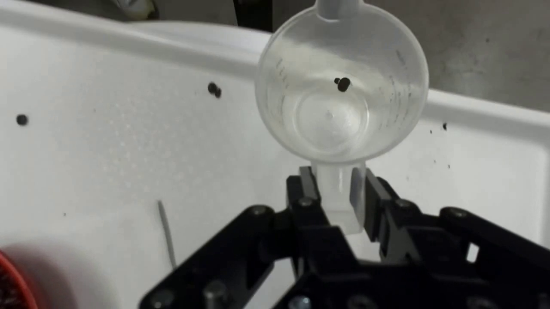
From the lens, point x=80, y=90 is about 296 mm away.
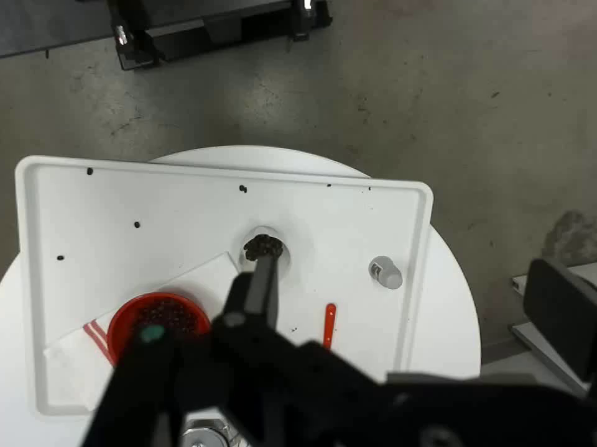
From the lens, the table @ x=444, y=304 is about 839 mm away.
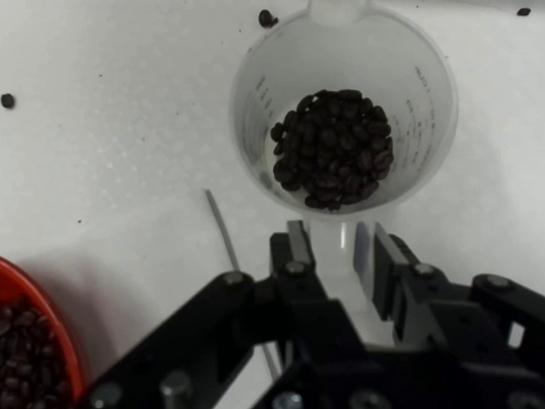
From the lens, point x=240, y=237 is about 240 mm away.
